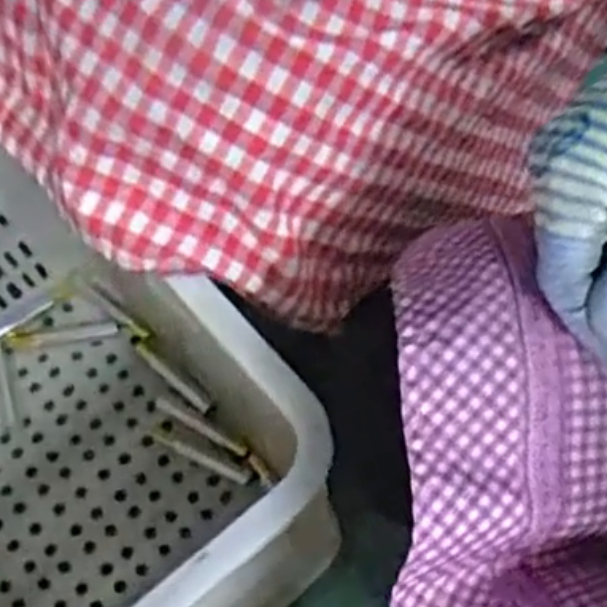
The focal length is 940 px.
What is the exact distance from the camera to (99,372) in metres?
0.808

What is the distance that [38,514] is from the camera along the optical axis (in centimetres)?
74.9

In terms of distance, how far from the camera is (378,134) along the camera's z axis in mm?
511

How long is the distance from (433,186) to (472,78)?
74 millimetres

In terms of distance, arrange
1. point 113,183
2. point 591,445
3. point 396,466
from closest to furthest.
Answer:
1. point 591,445
2. point 113,183
3. point 396,466

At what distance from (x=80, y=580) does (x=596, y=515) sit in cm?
48.3

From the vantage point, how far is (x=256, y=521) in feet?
1.513

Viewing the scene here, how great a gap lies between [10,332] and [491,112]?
45.8cm

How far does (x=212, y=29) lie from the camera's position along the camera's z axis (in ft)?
1.499

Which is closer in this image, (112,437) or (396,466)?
(396,466)

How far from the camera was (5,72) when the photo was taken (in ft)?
1.814

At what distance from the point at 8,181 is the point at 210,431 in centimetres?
24.7

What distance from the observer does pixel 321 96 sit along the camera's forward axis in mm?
472

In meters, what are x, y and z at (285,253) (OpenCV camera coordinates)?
(-0.009, -0.027, 0.517)

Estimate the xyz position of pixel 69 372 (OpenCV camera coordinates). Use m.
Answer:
(-0.198, 0.060, 0.809)

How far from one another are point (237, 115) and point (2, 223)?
0.320 metres

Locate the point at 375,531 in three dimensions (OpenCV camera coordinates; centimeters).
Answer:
(5.1, 16.0, 64.8)

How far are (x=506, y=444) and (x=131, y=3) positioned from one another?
0.277 m

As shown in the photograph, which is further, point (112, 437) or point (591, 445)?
point (112, 437)

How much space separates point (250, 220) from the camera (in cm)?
50.5

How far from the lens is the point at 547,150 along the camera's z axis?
1.156ft

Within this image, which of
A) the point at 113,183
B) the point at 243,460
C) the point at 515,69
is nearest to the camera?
the point at 113,183

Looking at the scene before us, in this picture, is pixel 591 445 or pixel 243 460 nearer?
pixel 591 445
